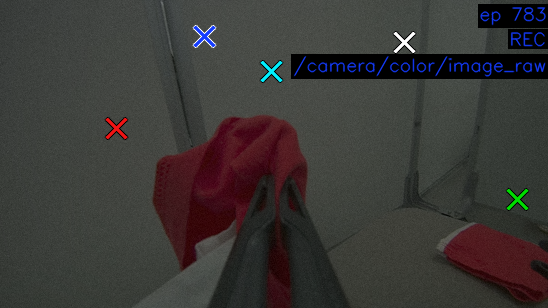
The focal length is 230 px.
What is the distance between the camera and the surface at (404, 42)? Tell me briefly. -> About 93.0 cm.
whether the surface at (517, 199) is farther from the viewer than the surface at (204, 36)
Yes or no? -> Yes.
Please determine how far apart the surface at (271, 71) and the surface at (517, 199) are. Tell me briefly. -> ~118.9 cm
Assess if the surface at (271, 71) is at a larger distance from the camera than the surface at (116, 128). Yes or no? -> Yes.
